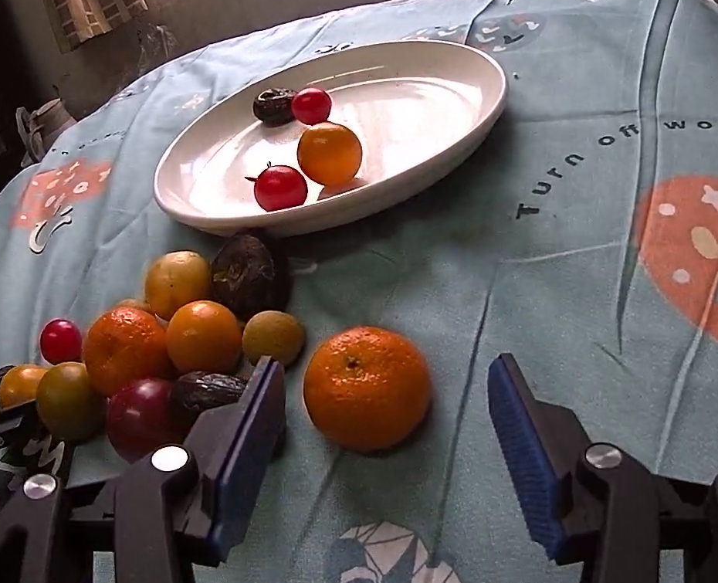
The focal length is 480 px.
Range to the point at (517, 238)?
Its depth is about 207 mm.
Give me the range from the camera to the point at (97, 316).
The camera is 273 mm from the point at (97, 316).
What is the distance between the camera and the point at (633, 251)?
Roughly 174 mm.
